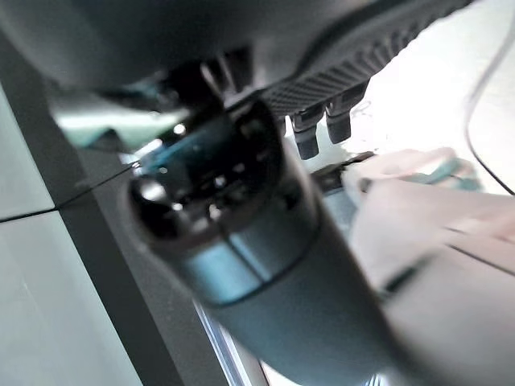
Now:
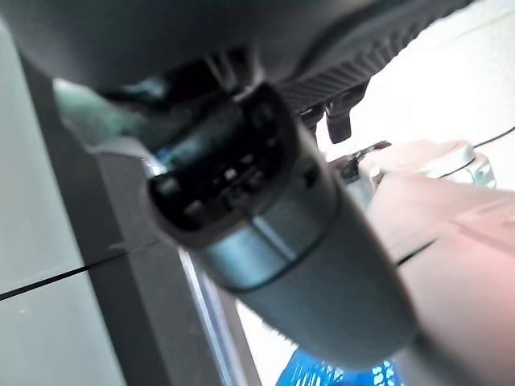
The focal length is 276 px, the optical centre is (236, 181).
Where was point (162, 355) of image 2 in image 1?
out of view
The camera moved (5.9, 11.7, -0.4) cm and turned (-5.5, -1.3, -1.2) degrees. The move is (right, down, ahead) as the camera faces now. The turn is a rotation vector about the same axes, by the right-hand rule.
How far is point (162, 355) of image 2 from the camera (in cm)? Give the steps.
Same point in image 1: out of view, so can't triangulate
Depth ~ 58.4 cm
